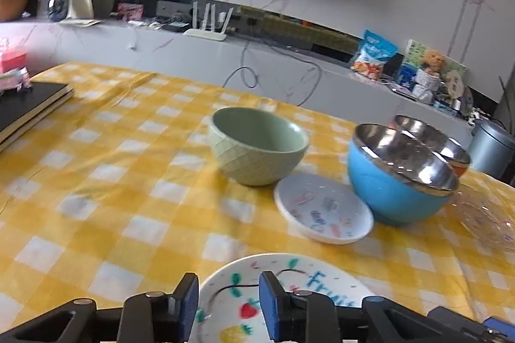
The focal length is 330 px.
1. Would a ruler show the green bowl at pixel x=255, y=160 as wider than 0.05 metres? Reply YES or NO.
YES
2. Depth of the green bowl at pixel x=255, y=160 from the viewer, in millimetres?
282
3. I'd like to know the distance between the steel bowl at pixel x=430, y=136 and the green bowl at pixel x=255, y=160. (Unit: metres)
0.307
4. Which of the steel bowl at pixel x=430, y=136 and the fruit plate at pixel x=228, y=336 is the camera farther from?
steel bowl
